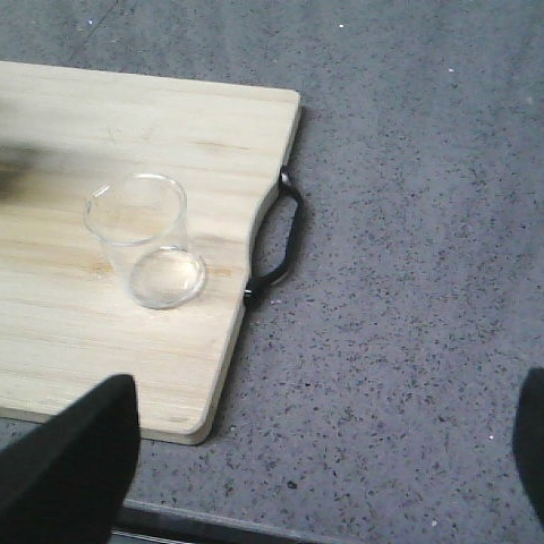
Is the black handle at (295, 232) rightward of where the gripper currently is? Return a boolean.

false

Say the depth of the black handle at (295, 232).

~351mm

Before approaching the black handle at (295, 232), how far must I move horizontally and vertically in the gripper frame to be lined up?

left 24mm, then down 36mm

